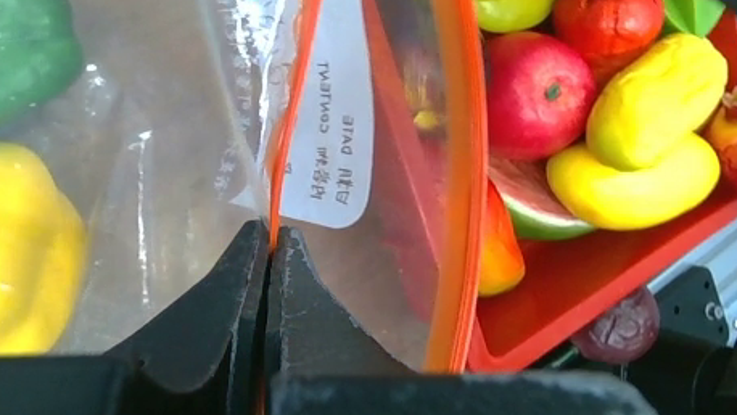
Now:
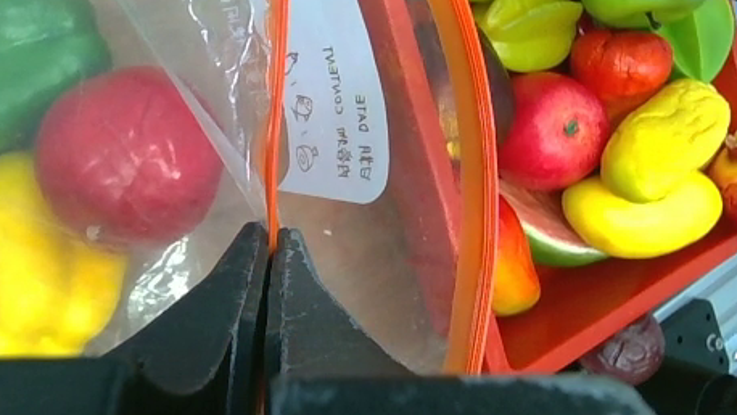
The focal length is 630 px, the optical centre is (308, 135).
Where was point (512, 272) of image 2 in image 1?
[493, 250]
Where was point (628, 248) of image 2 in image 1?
[618, 219]
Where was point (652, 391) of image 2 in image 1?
[647, 367]
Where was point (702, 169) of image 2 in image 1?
[697, 131]
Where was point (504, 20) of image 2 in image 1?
out of view
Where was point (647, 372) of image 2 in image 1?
[641, 348]
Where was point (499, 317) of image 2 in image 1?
[481, 298]
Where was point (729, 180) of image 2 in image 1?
[727, 142]
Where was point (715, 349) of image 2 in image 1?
[714, 318]
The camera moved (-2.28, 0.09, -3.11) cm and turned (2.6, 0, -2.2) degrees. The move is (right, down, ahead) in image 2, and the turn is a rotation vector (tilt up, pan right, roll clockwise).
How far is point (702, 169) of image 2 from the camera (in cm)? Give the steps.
In image 1: (697, 131)
Lens distortion: small
Without the rotation = (697, 131) rotated by (-2.6, 0, 2.2) degrees = (697, 175)
Parallax in y = 175 - 169 = 6 px, too small to triangulate
Depth ≈ 43.2 cm
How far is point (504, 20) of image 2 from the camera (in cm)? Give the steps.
In image 1: out of view, so can't triangulate
Depth ≈ 39.6 cm
